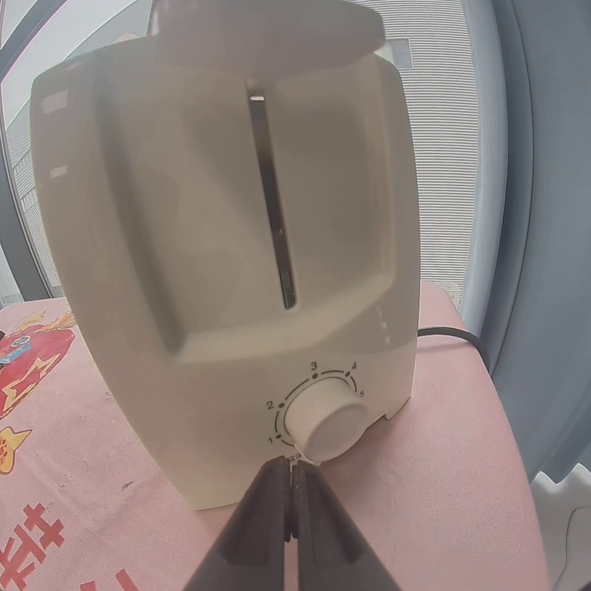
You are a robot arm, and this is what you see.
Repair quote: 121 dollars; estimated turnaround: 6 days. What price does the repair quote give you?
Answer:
121 dollars.
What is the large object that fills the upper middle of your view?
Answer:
A cream-colored toaster.
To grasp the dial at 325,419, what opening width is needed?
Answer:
About 1.1 in
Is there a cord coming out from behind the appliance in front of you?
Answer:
Yes, a dark cord comes out from behind it.
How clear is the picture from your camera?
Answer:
The picture is bright but somewhat hazy and soft.
